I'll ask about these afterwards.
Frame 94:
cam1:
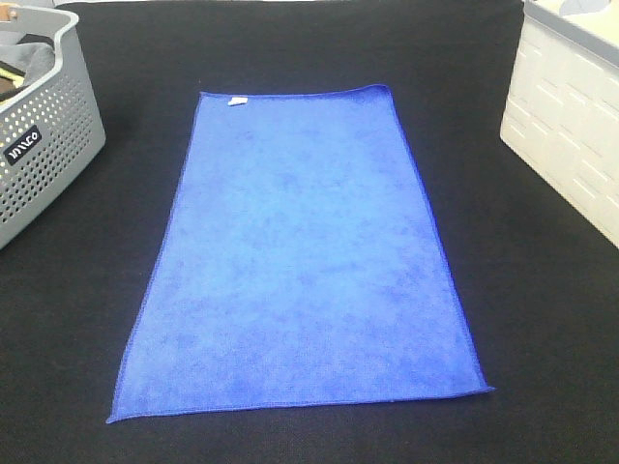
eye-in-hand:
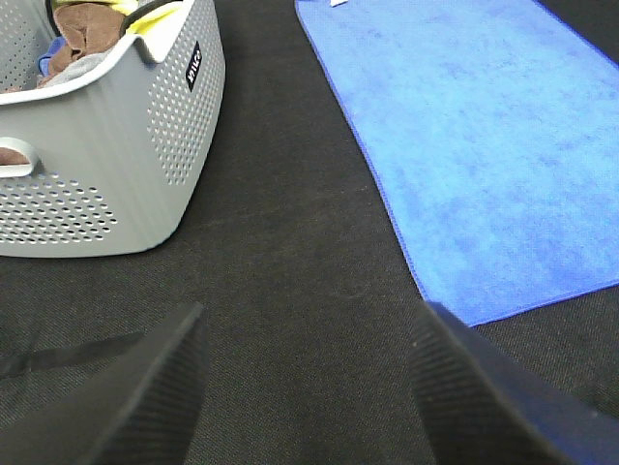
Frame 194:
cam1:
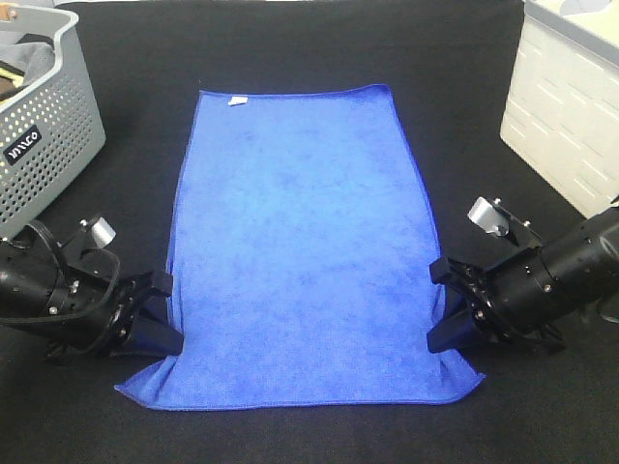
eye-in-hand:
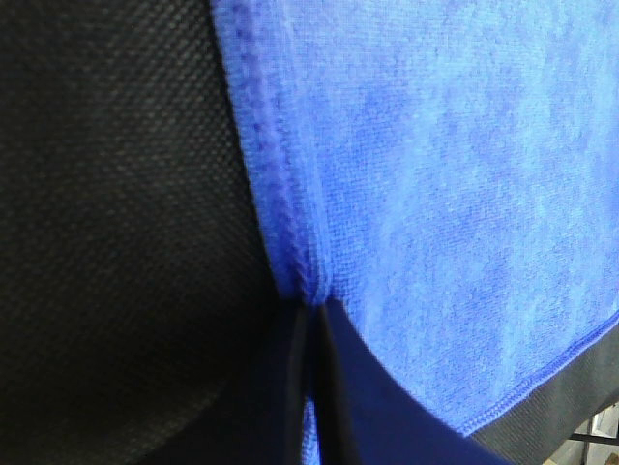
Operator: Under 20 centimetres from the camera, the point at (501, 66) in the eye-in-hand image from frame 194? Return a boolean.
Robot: true
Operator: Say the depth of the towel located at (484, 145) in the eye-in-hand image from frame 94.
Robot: About 50.6 centimetres from the camera.
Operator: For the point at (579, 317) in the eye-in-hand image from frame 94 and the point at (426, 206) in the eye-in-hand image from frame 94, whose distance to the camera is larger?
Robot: The point at (426, 206) in the eye-in-hand image from frame 94 is further.
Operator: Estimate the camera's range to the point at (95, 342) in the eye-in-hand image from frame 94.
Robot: Roughly 38.7 centimetres from the viewpoint.
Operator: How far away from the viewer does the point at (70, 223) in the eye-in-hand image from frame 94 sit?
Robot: The point at (70, 223) in the eye-in-hand image from frame 94 sits about 39.7 centimetres away.
